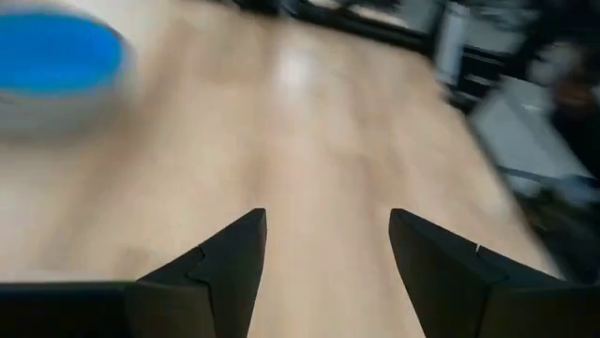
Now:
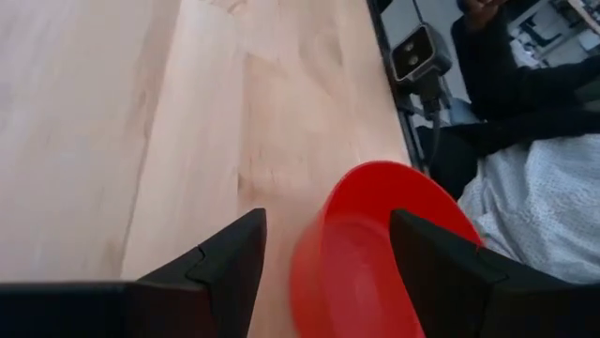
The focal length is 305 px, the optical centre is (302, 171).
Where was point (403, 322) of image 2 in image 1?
out of view
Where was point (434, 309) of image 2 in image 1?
on the gripper
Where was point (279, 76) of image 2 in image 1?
hidden
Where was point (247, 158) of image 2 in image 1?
hidden
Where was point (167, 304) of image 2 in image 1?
on the gripper
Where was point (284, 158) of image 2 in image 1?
hidden
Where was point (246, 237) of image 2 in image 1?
on the gripper
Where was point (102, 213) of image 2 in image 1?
out of view
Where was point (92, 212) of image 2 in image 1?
out of view
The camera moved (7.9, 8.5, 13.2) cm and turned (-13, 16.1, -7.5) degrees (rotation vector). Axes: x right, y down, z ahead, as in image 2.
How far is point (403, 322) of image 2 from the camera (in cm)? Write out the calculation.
In image 1: out of view, so can't triangulate
Estimated depth: about 17.8 cm
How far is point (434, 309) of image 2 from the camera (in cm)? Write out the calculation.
In image 1: it moves with the camera, so can't triangulate
Estimated depth: about 7.8 cm
